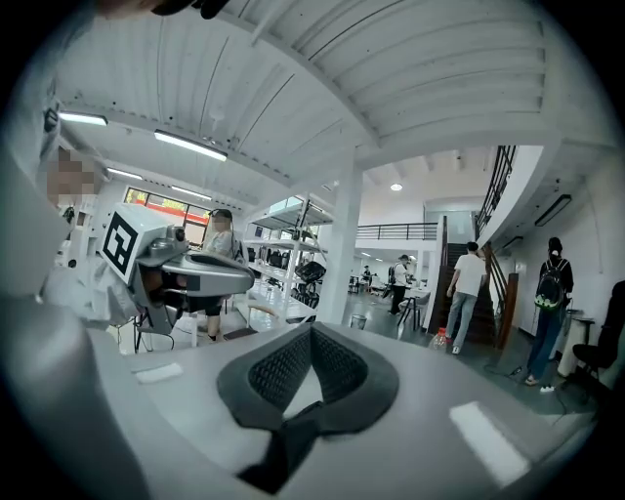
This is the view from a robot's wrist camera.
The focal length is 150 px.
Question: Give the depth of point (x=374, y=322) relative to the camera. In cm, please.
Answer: I'd estimate 247.5 centimetres.

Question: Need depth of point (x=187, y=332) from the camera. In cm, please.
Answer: 133.1 centimetres from the camera.

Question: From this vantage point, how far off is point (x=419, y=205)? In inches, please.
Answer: Point (x=419, y=205) sits about 198.1 inches away.

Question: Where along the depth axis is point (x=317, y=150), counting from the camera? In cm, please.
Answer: Roughly 183.9 centimetres from the viewpoint.

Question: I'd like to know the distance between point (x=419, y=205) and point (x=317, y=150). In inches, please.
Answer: I'd say 208.6 inches.

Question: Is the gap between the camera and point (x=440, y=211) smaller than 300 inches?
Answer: Yep.

